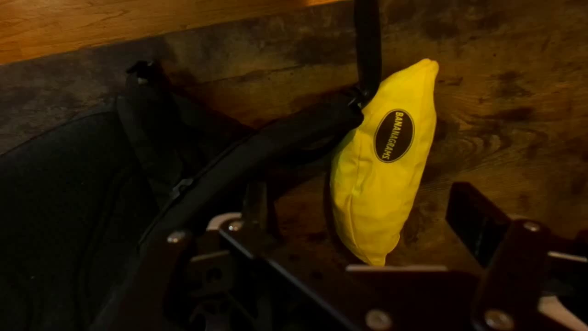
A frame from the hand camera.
Q1. If this photo were rotated 180 degrees, would the dark oval label at pixel <395, 132> end up right of centre?
A1. no

Q2. Which thirds line would the dark oval label at pixel <395, 132> have to cross the centre of the frame to reach: left or right?
A2. left

